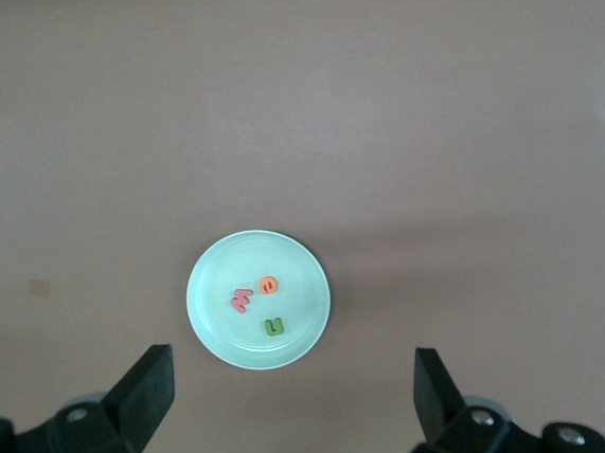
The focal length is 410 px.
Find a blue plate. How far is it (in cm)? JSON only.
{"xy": [254, 327], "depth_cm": 58.8}
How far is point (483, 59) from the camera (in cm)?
55.8
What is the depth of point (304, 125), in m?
0.569
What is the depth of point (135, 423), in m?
0.119
